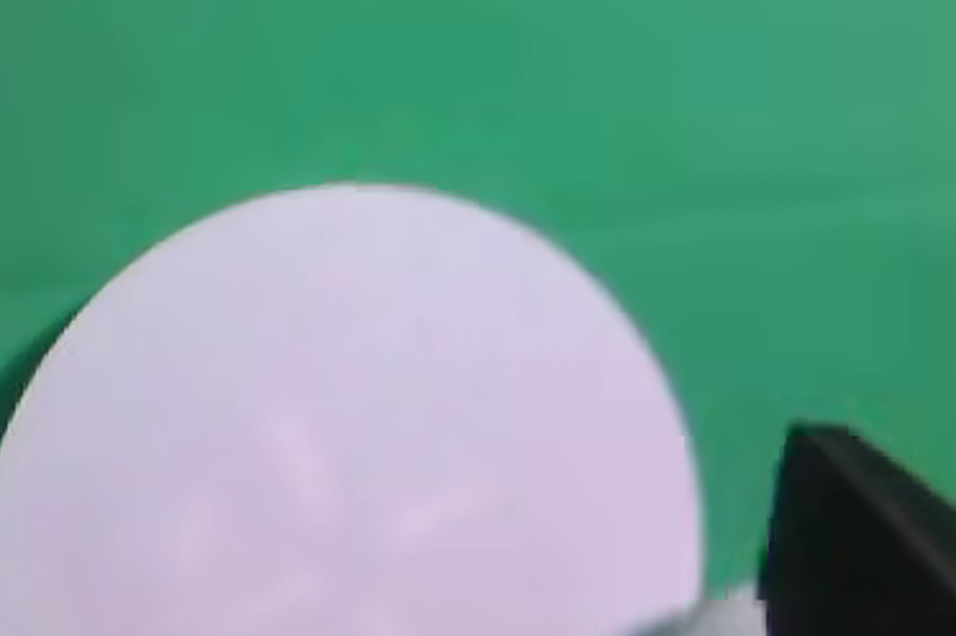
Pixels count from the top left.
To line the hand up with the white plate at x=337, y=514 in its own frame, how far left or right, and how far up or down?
6 mm to the left / 50 mm down
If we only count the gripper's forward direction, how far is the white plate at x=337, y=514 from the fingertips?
70 mm
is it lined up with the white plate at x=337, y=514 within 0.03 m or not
no
